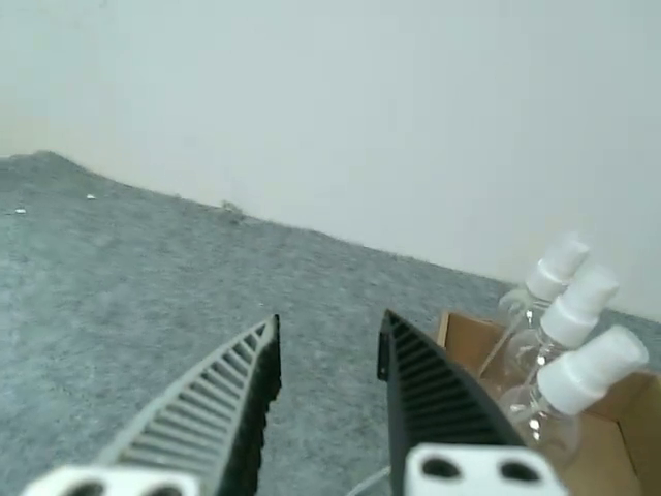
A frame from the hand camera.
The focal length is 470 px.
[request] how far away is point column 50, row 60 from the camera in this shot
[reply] about 53.7 centimeters
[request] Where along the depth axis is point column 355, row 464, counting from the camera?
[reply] about 27.3 centimeters
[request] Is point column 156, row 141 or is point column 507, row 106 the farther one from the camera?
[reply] point column 156, row 141
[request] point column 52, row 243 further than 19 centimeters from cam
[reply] yes
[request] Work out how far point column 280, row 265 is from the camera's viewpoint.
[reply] about 41.0 centimeters
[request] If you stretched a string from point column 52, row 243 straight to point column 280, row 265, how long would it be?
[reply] about 18.9 centimeters
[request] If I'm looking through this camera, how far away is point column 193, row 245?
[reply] about 41.5 centimeters
